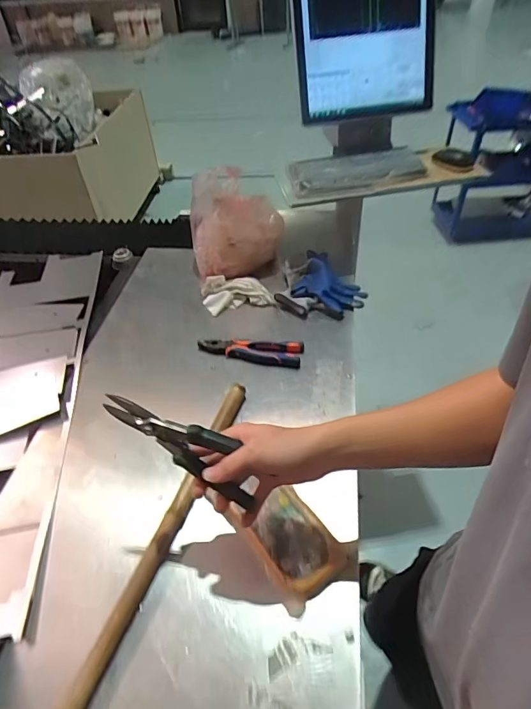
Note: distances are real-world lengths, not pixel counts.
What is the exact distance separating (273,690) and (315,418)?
1.183ft

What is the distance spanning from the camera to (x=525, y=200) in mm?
2241

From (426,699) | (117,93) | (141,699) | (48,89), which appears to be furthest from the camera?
(117,93)

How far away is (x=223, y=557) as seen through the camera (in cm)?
55.8

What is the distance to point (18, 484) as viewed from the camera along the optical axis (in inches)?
25.43

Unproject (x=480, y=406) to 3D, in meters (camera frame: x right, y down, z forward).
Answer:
(0.218, 0.053, 0.444)

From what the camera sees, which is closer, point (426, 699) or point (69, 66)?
point (426, 699)

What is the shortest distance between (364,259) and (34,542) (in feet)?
6.067

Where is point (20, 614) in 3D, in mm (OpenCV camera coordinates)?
(-284, 301, 509)

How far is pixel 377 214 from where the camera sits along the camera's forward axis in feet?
6.645

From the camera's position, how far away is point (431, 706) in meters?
0.656

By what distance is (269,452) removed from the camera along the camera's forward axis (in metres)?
0.446

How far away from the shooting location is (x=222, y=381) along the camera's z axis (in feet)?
2.536

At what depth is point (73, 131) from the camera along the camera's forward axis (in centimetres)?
203.5

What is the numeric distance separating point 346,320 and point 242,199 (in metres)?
0.316

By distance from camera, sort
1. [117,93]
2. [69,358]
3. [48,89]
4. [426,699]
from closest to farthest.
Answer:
[426,699]
[69,358]
[48,89]
[117,93]

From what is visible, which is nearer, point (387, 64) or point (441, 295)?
point (387, 64)

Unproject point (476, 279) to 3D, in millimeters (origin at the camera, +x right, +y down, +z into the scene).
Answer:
(1056, -375, 2200)

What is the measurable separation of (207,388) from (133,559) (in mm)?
307

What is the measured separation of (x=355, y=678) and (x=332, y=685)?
0.083 ft

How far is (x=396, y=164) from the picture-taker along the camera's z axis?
910 millimetres

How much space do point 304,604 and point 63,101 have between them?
2168 mm

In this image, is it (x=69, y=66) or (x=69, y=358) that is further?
(x=69, y=66)
